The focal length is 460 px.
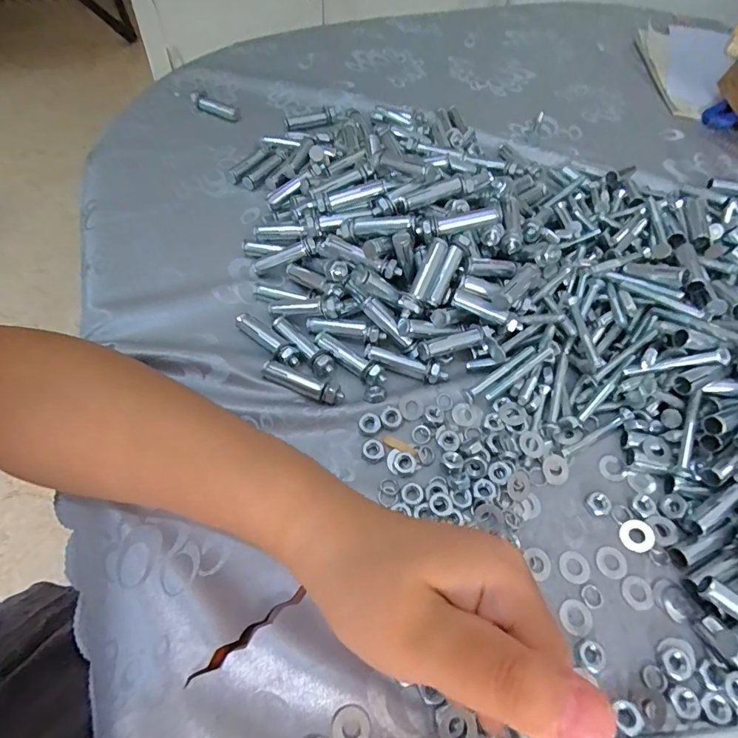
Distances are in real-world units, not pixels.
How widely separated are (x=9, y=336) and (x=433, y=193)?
268mm

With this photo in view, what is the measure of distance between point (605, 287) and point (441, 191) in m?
0.131

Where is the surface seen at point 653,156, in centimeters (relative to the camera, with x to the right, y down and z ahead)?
(28.3, -21.1, 46.1)

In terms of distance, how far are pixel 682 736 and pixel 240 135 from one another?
52.4 centimetres

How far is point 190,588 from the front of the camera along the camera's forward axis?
0.750ft

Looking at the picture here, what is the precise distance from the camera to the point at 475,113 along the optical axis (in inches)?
19.75

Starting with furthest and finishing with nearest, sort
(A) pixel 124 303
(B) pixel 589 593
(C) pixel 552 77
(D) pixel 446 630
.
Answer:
(C) pixel 552 77 > (A) pixel 124 303 > (B) pixel 589 593 > (D) pixel 446 630

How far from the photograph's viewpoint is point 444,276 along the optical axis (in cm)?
30.8

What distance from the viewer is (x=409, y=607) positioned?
0.147m

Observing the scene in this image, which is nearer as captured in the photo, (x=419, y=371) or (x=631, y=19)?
(x=419, y=371)

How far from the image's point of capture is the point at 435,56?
0.553 m

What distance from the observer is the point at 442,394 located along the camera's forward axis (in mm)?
299

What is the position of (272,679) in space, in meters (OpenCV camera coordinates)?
(-0.044, 0.142, 0.212)

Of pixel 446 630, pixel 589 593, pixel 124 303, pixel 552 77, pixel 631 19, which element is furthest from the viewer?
pixel 631 19

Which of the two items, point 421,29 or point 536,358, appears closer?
point 536,358

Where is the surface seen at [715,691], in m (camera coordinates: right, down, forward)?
(0.163, 0.151, 0.218)

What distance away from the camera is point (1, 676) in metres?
0.329

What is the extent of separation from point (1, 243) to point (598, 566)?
1.635 meters

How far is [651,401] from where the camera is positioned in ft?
0.934

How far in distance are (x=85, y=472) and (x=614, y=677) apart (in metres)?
0.274

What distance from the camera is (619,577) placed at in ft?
0.812

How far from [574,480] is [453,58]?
519 millimetres

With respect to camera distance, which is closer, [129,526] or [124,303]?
[129,526]
